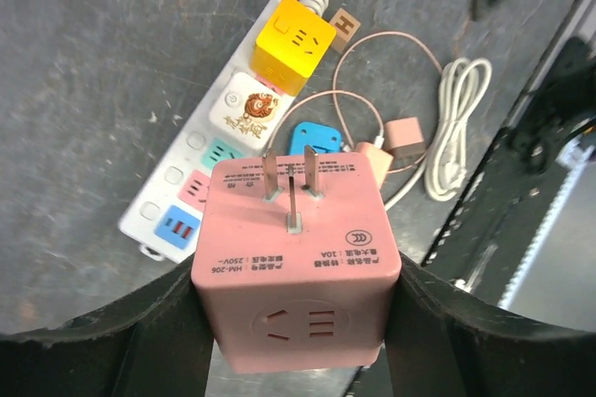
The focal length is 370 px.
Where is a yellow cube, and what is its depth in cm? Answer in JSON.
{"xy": [294, 40], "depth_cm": 33.6}
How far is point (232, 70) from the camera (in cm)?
38.2
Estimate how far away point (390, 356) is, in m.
0.122
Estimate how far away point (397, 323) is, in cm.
11.3
